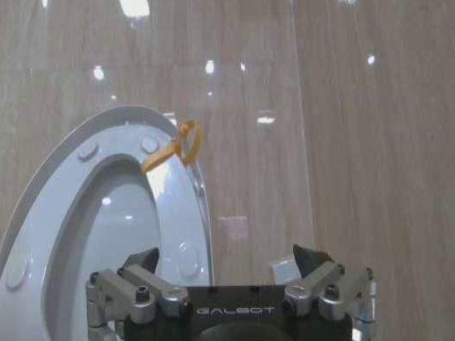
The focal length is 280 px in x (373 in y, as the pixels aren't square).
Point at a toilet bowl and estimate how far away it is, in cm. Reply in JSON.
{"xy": [89, 210], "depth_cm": 56.5}
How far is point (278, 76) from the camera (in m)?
0.919
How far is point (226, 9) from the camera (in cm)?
97.5
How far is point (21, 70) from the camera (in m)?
0.927
